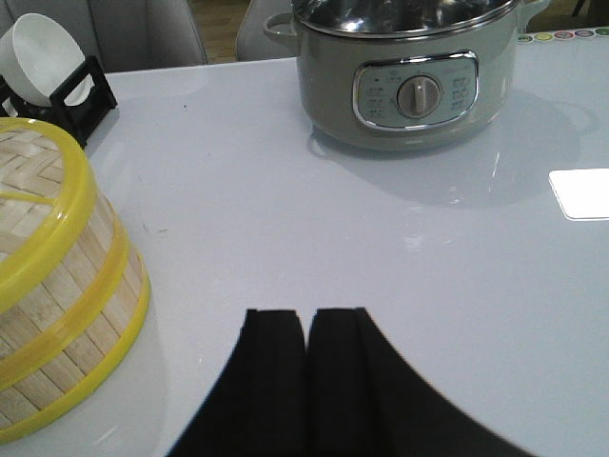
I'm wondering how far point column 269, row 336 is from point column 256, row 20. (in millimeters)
~808 millimetres
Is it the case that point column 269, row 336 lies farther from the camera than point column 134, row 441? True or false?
false
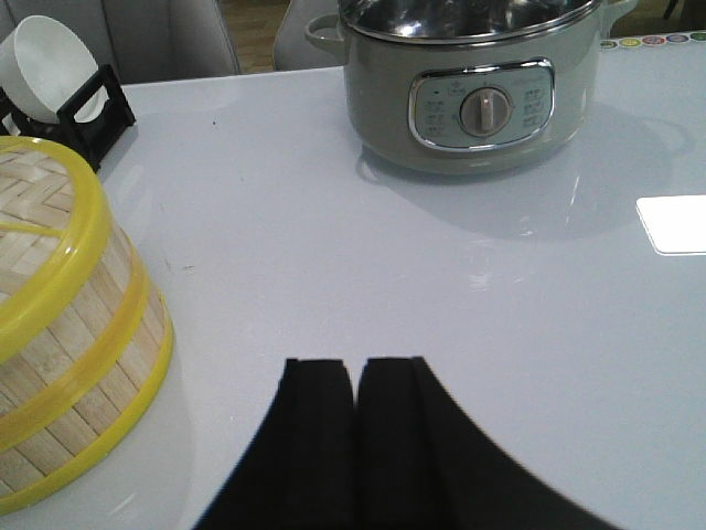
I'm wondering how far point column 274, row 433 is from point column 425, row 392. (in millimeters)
~30 millimetres
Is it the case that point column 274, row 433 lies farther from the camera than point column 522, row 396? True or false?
false
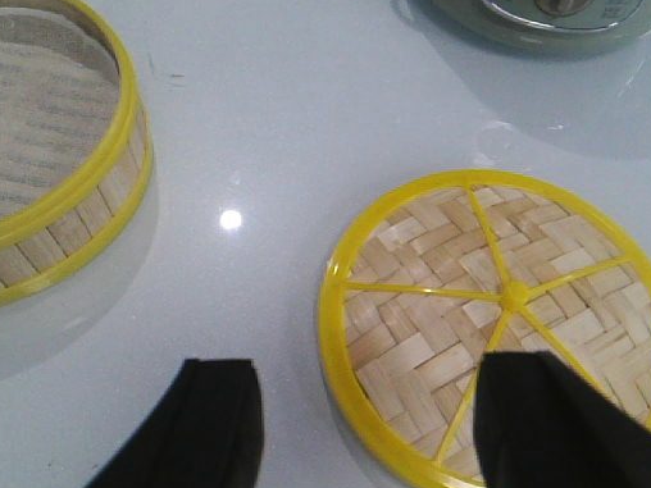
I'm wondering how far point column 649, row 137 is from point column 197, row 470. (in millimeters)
~493 millimetres
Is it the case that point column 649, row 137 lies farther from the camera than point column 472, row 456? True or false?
true
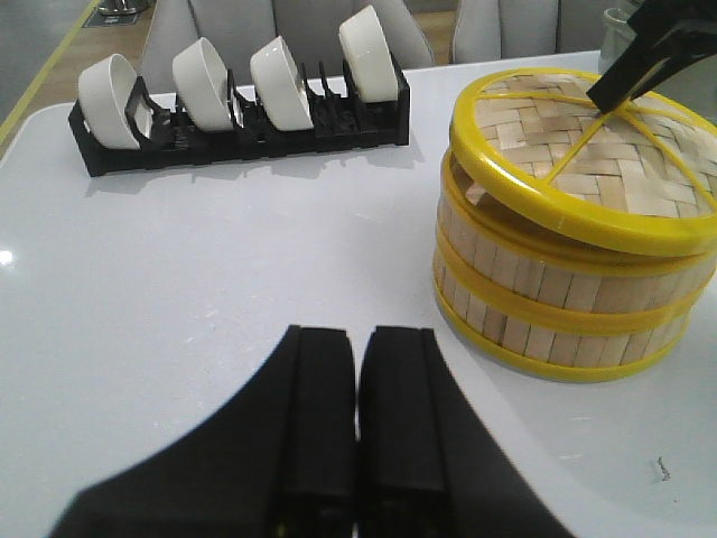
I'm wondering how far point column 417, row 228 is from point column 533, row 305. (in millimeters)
~212 millimetres
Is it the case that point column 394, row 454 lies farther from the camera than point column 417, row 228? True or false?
false
